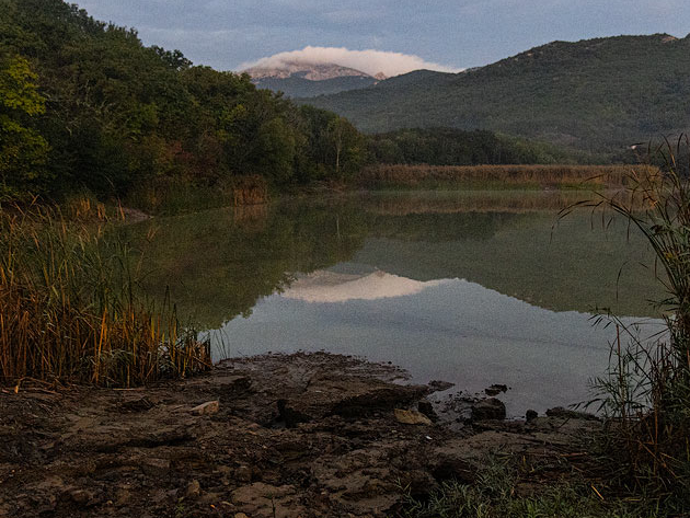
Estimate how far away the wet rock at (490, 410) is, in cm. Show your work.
Edges: (471, 410), (506, 409)
Actual span ≈ 28.1 cm
Apparent span = √((506 − 471)² + (410 − 409)²) = 35 px
Focal length ≈ 630 px
Distance from the camera = focal length × actual span ÷ apparent span = 630 × 28.1 ÷ 35 = 505.8 cm
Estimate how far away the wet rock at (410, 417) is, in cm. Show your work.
Edges: (394, 416), (430, 419)
Actual span ≈ 27.3 cm
Apparent span = √((430 − 394)² + (419 − 416)²) = 36 px
Distance from the camera = focal length × actual span ÷ apparent span = 630 × 27.3 ÷ 36 = 477.8 cm
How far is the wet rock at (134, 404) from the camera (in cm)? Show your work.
Edges: (117, 407), (155, 403)
Actual span ≈ 27.3 cm
Apparent span = √((155 − 117)² + (407 − 403)²) = 38 px
Distance from the camera = focal length × actual span ÷ apparent span = 630 × 27.3 ÷ 38 = 452.6 cm
